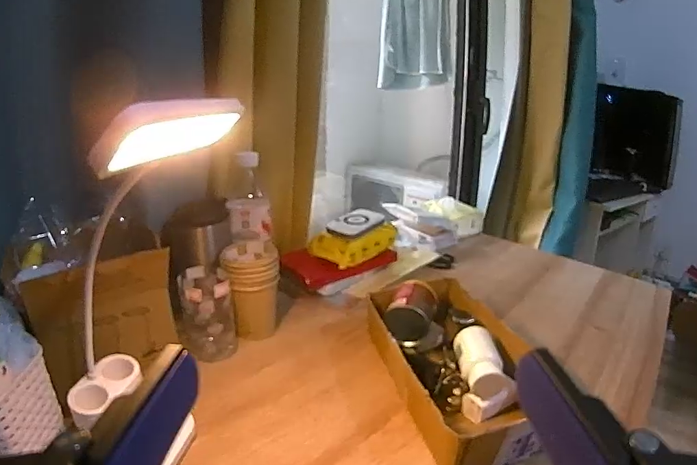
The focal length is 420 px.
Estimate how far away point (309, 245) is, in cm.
70.7
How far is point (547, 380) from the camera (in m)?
0.089
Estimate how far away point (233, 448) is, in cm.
35.6
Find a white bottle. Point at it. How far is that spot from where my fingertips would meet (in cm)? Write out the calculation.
Where the fingertips would meet: at (352, 348), depth ≈ 13.1 cm
White bottle: at (251, 218), depth ≈ 56.5 cm
Ahead = object depth − fingertip depth = 56.5 − 13.1 = 43.4 cm
Right of the fingertips ≈ -13.9 cm
Down from the fingertips ≈ -6.3 cm
Distance = √(ahead² + right² + down²) = √(43.4² + (-13.9)² + (-6.3)²) = 46.0 cm
